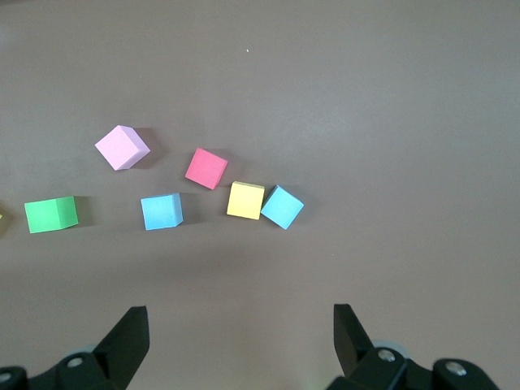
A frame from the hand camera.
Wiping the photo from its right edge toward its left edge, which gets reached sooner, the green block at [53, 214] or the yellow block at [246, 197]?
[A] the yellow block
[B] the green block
[A] the yellow block
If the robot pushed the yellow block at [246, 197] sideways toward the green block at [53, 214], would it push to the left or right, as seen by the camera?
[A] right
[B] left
[B] left
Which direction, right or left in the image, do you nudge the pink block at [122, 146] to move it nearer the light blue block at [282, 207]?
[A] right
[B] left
[A] right
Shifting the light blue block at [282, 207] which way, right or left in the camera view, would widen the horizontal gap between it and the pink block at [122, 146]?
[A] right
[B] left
[A] right
